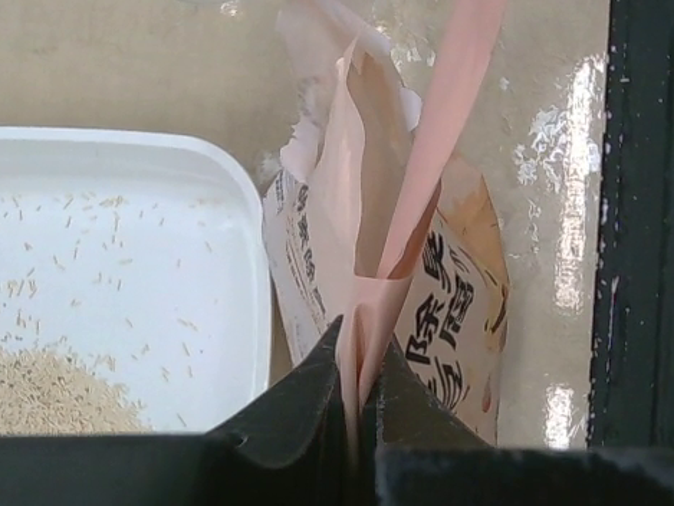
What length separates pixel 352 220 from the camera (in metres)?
0.135

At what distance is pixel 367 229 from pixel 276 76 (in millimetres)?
323

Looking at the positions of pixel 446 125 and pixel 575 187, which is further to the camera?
pixel 575 187

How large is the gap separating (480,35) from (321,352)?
6.9 centimetres

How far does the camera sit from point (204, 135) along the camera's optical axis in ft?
1.431

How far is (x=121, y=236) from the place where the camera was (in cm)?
44.3

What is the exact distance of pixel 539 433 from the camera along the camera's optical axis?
372mm

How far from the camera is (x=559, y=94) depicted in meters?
0.381

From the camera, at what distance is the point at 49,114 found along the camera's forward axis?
0.466 meters

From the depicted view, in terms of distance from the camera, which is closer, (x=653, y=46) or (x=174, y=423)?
(x=653, y=46)

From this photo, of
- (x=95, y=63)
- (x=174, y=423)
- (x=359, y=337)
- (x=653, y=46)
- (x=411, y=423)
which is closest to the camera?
(x=411, y=423)

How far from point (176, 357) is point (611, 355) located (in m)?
0.310

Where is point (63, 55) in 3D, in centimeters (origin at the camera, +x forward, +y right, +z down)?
(46.6, -21.8, -15.9)

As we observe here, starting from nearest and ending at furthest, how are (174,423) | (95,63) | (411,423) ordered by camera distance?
(411,423) < (174,423) < (95,63)

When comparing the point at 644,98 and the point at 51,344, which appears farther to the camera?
the point at 51,344

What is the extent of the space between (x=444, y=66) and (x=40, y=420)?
1.502 feet

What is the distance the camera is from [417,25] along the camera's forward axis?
1.332ft

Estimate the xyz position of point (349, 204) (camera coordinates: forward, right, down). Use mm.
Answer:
(136, 3, -12)

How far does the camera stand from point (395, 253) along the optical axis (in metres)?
0.095

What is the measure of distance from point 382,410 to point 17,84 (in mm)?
495

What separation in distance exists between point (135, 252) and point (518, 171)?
29.0 cm

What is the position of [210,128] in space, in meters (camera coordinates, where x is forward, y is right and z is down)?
(0.436, -0.095, -0.095)

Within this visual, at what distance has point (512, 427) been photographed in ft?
1.234
